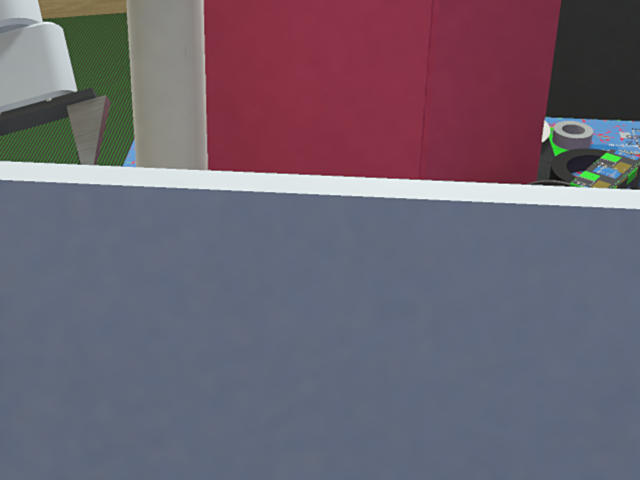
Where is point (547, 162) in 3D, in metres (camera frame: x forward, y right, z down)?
(1.540, 0.304, -0.104)

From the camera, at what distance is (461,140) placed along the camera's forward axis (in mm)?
1196

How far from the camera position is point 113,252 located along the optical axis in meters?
0.62

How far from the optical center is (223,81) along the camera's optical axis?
4.207ft

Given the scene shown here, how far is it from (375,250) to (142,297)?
5.19 inches

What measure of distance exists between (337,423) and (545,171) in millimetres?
914

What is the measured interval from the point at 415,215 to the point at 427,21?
519 mm

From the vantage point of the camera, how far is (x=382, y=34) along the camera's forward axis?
3.661ft

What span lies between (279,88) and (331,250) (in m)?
0.65

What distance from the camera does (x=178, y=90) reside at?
1004mm

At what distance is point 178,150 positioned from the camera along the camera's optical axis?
1.03m

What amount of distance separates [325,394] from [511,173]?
2.354 ft

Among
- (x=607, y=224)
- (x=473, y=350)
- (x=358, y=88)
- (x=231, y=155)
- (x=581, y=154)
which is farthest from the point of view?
(x=581, y=154)

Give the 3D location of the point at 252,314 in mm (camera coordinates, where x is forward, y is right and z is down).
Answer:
(635, -37, 41)

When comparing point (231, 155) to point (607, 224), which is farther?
point (231, 155)

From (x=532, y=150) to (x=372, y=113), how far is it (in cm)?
27.1

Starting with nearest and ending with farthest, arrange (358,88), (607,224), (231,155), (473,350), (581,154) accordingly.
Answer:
(607,224) → (473,350) → (358,88) → (231,155) → (581,154)

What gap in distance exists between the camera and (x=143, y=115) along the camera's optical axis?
1022mm

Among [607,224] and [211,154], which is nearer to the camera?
[607,224]

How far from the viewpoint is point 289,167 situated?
4.174 feet

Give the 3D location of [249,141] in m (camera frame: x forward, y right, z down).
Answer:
(1.296, -0.079, -0.111)

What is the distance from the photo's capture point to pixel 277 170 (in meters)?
1.29

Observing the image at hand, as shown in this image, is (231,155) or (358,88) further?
(231,155)
